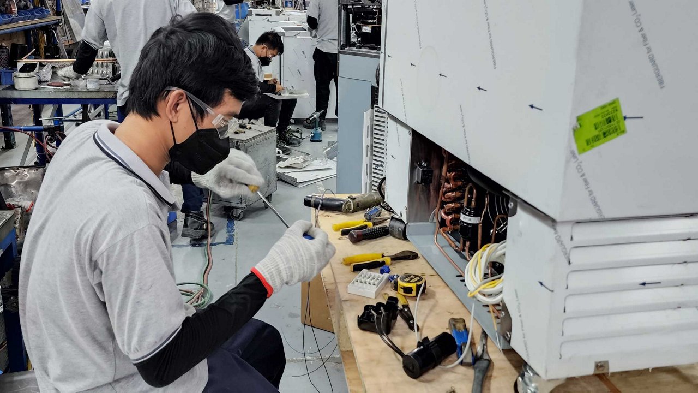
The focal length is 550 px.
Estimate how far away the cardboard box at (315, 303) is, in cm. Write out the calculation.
Edges: (319, 273), (331, 332)
Physical size parallel to the image plane ~ 26.2 cm
Size in pixels = sqrt((331 - 319)**2 + (332 - 273)**2) = 60 px
Distance = focal length * physical size / size in pixels = 550 * 26.2 / 60 = 240.2 cm
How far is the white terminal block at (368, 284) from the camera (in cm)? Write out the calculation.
Edges: (347, 292), (388, 274)
Physical size parallel to the image plane ~ 10.9 cm
Size in pixels = sqrt((388 - 347)**2 + (292 - 274)**2) = 45 px
Distance = focal length * physical size / size in pixels = 550 * 10.9 / 45 = 133.2 cm
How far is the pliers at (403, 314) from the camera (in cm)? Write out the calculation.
Edges: (399, 295), (415, 331)
Physical size parallel to the image plane ~ 8.8 cm
Size in pixels = sqrt((415 - 399)**2 + (331 - 295)**2) = 39 px
Distance = focal length * physical size / size in pixels = 550 * 8.8 / 39 = 124.1 cm
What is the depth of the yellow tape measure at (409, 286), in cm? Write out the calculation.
Edges: (392, 285), (426, 285)
Physical size parallel to the image plane ~ 8.1 cm
Size in pixels = 426 - 392 = 34 px
Distance = focal length * physical size / size in pixels = 550 * 8.1 / 34 = 131.0 cm
